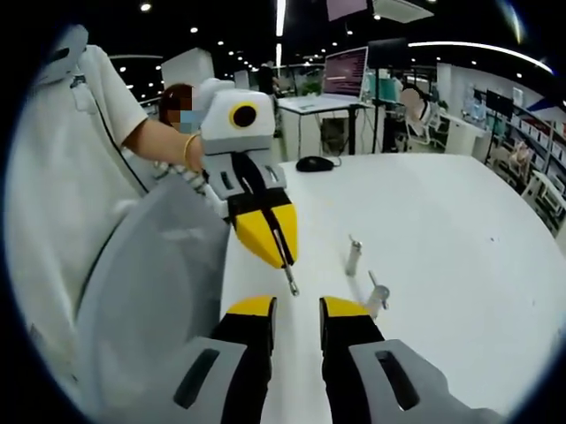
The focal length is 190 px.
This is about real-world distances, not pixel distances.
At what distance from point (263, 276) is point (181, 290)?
0.431 ft

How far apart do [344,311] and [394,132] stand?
250.8 cm

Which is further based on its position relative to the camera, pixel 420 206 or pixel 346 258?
pixel 420 206

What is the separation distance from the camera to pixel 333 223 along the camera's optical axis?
0.353 meters

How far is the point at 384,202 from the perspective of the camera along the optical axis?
0.389 m

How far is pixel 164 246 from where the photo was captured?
0.229 meters

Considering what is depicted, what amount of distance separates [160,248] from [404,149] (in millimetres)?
2696

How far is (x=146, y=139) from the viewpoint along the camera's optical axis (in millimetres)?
248

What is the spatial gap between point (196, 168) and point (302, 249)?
0.209 meters

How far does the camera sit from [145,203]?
21.7 centimetres

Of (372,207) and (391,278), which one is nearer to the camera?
(391,278)

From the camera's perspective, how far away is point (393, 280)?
0.243m

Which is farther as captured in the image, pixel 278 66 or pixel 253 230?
pixel 278 66

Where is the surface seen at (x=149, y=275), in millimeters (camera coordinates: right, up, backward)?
(-194, -80, -190)

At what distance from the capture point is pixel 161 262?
21.6 cm

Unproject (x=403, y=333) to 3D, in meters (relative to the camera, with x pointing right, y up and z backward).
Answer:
(0.145, -0.153, -0.176)

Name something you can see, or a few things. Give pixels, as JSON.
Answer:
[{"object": "cotter pin", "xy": [290, 277]}]

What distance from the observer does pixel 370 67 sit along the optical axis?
1349 millimetres
